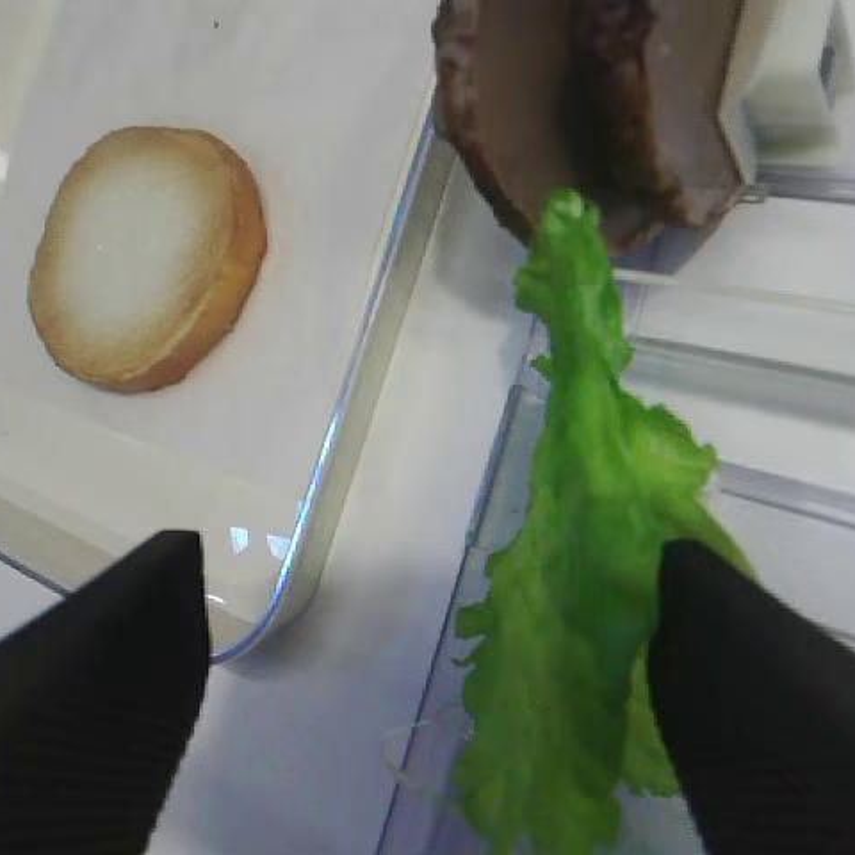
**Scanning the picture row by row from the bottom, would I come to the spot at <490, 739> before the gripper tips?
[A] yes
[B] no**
[A]

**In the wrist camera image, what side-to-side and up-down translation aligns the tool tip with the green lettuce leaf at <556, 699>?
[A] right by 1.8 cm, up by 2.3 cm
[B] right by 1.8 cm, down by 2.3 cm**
[B]

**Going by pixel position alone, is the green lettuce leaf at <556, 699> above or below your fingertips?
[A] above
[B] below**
[B]

